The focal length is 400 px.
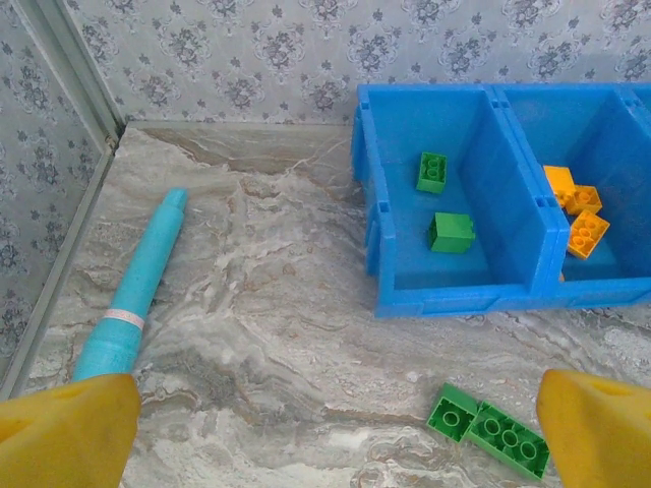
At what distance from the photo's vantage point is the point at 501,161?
1.347ft

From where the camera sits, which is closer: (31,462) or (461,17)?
(31,462)

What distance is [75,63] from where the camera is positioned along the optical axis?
0.485 metres

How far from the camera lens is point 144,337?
0.389 m

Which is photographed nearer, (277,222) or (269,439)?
(269,439)

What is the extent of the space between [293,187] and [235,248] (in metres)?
0.110

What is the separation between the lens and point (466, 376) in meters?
0.379

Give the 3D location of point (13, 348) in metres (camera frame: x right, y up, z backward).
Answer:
(-0.338, -0.110, -0.421)

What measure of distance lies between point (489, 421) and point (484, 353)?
7.0 centimetres

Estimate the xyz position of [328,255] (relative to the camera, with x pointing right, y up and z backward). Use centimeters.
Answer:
(-0.3, -1.2, -44.8)

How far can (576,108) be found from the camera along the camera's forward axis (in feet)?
1.537

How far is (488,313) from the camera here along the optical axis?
0.416 m

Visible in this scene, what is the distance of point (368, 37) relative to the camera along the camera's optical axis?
0.480 meters

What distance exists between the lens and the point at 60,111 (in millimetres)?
495

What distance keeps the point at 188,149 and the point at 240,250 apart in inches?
7.07

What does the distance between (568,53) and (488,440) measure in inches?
18.43

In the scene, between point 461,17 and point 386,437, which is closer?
point 386,437
